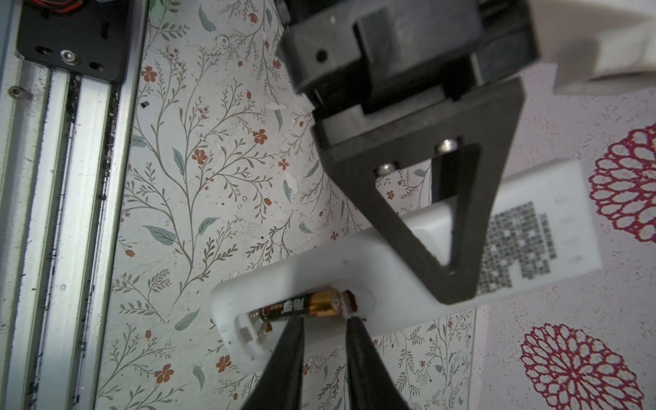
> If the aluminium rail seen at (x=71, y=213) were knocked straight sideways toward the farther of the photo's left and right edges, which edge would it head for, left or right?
right
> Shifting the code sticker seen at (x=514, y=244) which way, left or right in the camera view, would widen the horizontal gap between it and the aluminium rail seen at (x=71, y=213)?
right
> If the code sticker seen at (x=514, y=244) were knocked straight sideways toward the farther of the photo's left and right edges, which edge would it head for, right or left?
left
